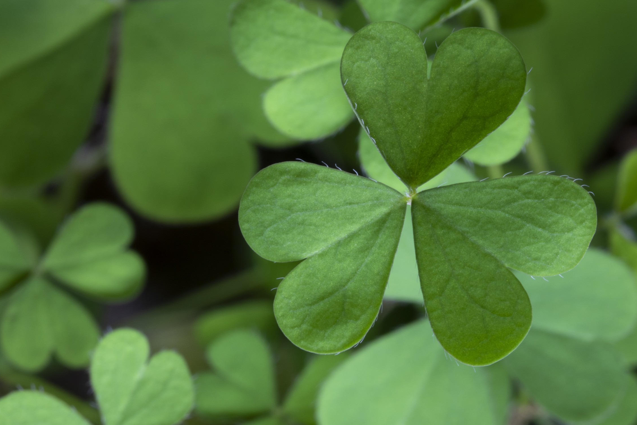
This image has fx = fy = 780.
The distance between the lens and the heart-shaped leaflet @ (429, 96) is 5 centimetres.
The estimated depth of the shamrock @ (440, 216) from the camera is 5 centimetres.
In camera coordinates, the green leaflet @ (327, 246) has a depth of 5 centimetres.
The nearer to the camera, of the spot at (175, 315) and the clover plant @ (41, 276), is the clover plant @ (41, 276).
